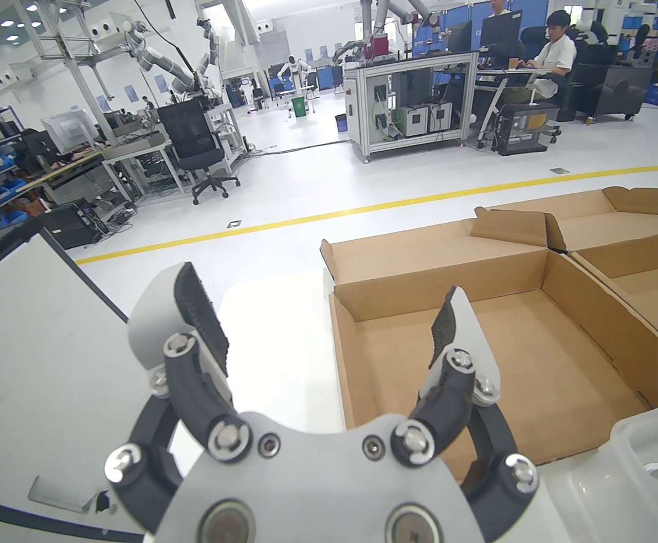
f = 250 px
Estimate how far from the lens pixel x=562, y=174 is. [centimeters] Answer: Close to 201.4 centimeters.
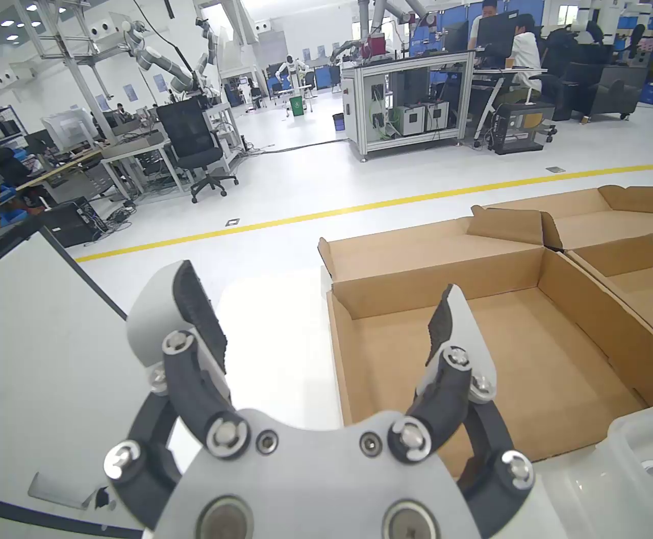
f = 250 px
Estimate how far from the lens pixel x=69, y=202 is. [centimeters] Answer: Close to 235.5 centimeters.
